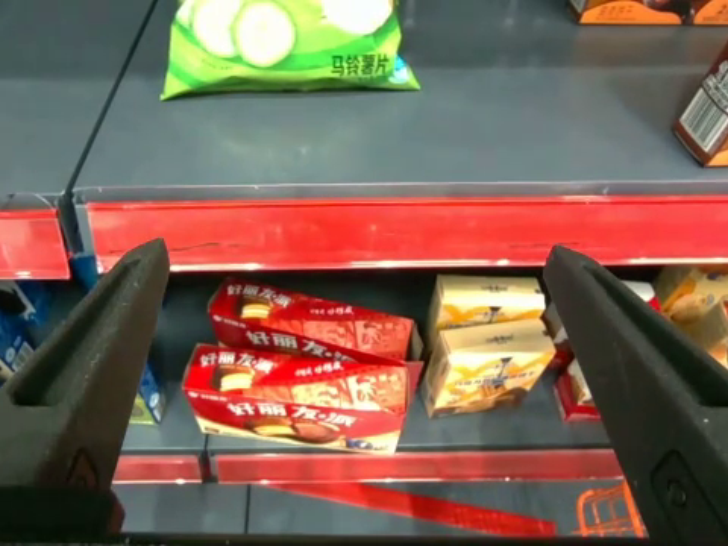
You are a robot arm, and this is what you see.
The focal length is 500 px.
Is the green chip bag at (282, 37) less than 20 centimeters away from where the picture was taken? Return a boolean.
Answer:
False
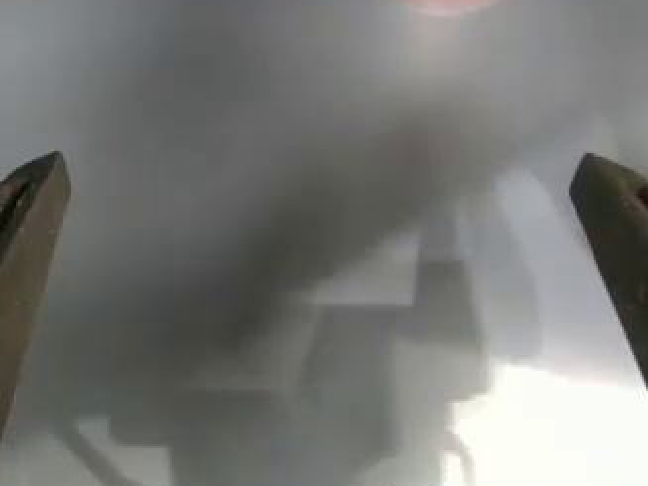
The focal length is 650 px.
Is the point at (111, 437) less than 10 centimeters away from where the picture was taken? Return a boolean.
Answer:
False
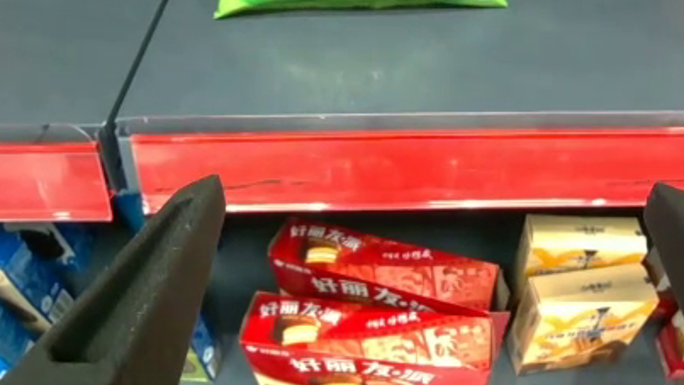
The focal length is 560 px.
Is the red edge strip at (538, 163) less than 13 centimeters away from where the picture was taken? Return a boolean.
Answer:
False
